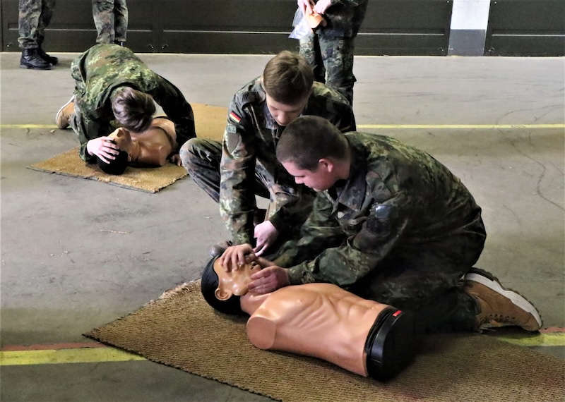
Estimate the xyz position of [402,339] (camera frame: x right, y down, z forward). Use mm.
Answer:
(395, 455, 2330)

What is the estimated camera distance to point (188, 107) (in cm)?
440

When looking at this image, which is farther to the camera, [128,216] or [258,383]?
[128,216]

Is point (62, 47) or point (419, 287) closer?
point (419, 287)

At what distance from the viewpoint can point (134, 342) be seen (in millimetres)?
2531

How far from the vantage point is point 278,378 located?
92.1 inches

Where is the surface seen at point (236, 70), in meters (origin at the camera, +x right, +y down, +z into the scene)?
(-0.47, -1.35, 7.32)

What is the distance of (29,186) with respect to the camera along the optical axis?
405 cm

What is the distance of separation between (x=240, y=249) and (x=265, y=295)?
0.64 ft

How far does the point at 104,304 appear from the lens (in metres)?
2.81

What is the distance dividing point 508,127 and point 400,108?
91 centimetres

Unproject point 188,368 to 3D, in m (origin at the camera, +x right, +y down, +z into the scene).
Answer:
(-0.32, 0.56, 2.39)

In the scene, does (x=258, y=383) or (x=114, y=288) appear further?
(x=114, y=288)

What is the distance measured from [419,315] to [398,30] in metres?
6.26

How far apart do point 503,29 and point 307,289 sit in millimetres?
6932

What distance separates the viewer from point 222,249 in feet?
10.4

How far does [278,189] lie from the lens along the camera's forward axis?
10.4 ft

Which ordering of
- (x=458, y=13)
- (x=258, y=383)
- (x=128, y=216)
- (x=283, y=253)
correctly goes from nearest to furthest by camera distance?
(x=258, y=383) < (x=283, y=253) < (x=128, y=216) < (x=458, y=13)

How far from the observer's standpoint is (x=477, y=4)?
8.26 m

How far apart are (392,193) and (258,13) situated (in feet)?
20.2

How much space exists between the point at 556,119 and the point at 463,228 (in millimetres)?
3606

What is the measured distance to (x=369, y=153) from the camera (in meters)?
2.38

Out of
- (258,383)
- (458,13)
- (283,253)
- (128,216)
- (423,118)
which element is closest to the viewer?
(258,383)
